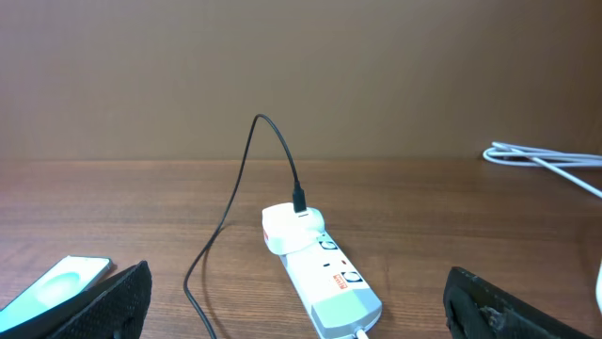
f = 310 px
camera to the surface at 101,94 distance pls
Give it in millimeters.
About 625 millimeters from the camera.
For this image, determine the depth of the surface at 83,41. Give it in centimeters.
I'd estimate 57.9 centimeters.
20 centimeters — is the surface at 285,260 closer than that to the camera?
no
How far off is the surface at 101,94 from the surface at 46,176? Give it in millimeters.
Around 202 millimeters.
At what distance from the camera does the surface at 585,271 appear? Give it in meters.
0.335 meters, roughly.
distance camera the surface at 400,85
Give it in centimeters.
That's 56.6 centimeters.
